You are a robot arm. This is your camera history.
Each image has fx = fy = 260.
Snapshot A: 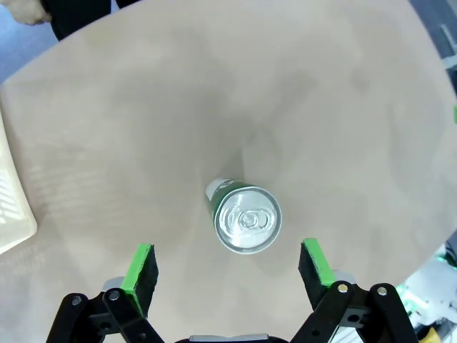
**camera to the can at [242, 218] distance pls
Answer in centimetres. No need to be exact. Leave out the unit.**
19

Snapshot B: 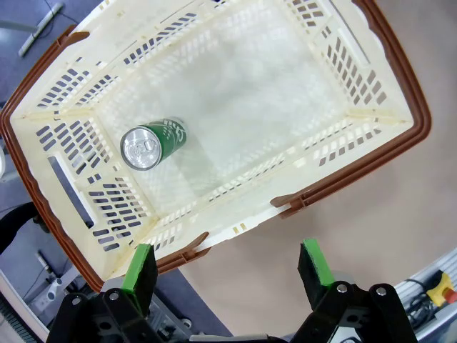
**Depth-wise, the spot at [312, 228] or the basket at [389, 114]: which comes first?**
basket at [389, 114]

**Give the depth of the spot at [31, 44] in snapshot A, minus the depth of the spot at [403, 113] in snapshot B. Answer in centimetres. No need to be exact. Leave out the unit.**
86

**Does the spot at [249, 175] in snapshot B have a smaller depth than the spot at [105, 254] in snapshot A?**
no

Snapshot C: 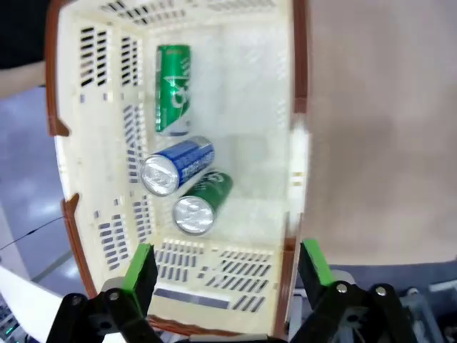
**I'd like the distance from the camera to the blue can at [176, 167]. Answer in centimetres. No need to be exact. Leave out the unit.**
29

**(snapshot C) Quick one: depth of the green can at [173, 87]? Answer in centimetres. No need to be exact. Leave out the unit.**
34

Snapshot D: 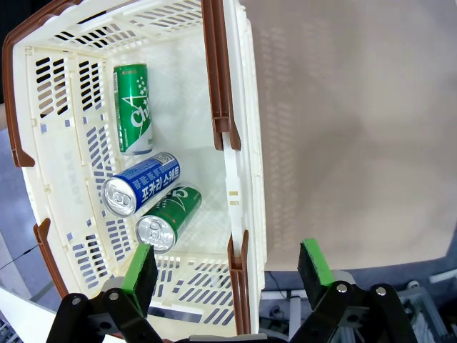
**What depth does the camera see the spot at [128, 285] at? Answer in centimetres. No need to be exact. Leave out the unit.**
10

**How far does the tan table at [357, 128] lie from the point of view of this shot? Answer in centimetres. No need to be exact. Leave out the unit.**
33

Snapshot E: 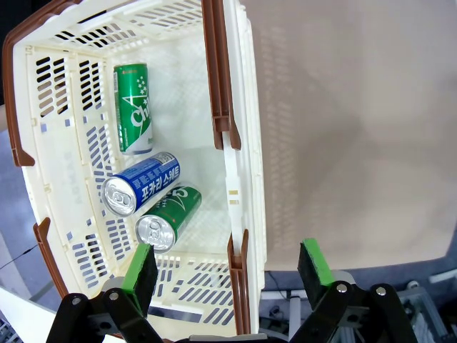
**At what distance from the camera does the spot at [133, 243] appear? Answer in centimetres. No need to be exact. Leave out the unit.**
46

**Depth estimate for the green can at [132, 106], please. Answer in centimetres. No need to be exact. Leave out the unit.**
34

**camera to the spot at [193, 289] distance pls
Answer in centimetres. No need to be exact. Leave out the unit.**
35

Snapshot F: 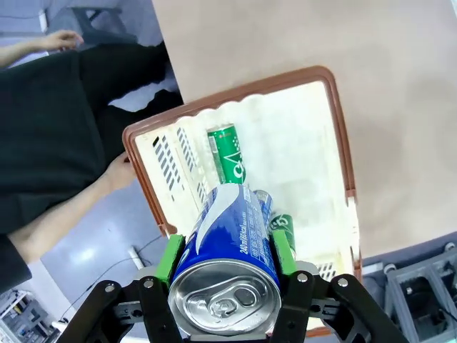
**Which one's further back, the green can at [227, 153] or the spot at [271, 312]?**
green can at [227, 153]

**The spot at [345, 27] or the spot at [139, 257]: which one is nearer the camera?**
spot at [345, 27]

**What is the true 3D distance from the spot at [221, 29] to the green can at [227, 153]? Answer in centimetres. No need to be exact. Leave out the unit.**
23

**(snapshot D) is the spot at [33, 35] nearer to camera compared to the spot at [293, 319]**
yes

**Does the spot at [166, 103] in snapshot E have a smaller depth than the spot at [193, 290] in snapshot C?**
no

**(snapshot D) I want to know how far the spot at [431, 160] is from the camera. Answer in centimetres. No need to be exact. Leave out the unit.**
32

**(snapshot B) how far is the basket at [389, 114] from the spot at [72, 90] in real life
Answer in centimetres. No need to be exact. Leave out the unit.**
38

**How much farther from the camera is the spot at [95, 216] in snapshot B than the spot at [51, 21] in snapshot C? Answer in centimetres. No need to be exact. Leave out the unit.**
12

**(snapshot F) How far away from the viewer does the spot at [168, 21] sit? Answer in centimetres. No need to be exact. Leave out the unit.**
43

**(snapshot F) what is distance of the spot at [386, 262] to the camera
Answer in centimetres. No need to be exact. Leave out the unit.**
140

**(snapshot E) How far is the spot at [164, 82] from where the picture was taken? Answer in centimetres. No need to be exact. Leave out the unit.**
37

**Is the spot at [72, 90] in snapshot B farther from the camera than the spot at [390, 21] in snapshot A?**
no

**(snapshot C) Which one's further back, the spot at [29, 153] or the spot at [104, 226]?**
spot at [29, 153]

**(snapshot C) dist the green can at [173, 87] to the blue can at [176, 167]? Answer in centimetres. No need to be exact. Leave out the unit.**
13

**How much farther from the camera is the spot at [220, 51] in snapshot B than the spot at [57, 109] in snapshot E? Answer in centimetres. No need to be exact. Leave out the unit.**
8

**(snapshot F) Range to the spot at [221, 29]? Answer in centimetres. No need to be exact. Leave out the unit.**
41

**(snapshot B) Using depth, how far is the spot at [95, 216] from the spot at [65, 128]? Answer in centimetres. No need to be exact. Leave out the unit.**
14

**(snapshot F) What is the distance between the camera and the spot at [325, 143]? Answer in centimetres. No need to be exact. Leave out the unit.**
45

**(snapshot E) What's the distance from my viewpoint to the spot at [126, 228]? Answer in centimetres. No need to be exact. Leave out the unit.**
44

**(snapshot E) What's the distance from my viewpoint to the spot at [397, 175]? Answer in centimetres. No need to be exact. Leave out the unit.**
34

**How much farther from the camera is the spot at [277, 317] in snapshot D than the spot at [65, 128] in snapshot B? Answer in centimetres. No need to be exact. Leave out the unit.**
121

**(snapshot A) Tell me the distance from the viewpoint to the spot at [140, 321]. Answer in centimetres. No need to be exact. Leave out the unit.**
8

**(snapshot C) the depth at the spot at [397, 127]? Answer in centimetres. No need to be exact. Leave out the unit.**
32

